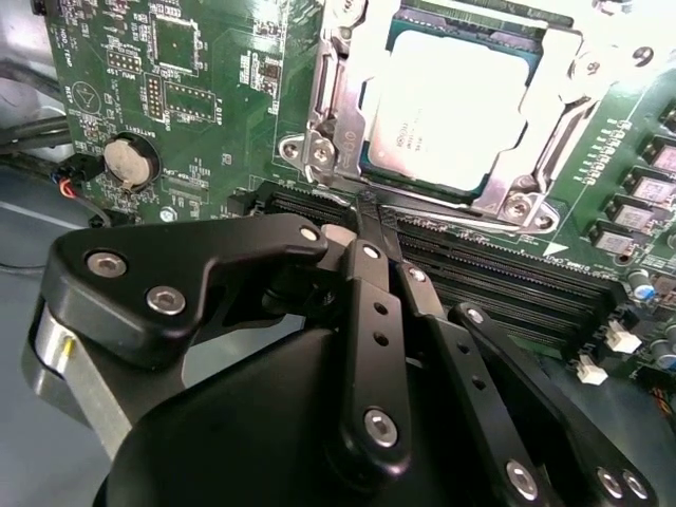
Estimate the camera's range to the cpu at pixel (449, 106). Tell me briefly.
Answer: About 0.125 metres from the camera.
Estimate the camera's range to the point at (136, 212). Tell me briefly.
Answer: About 0.192 metres from the camera.
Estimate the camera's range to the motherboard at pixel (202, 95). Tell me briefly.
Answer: About 0.150 metres from the camera.
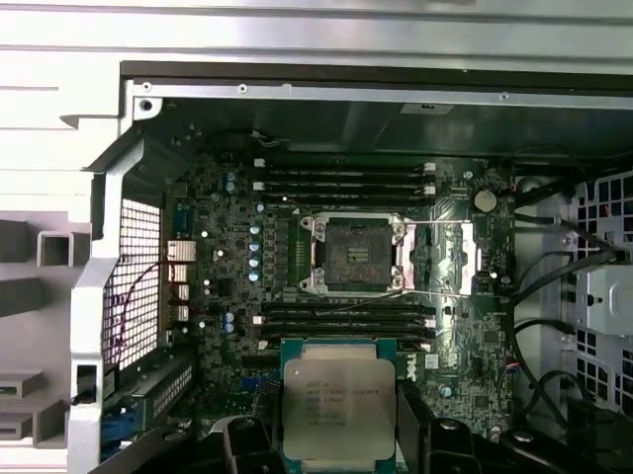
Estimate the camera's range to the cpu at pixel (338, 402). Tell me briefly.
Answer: About 0.148 metres from the camera.
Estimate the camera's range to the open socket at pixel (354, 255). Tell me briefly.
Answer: About 0.350 metres from the camera.
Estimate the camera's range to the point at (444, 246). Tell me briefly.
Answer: About 0.353 metres from the camera.
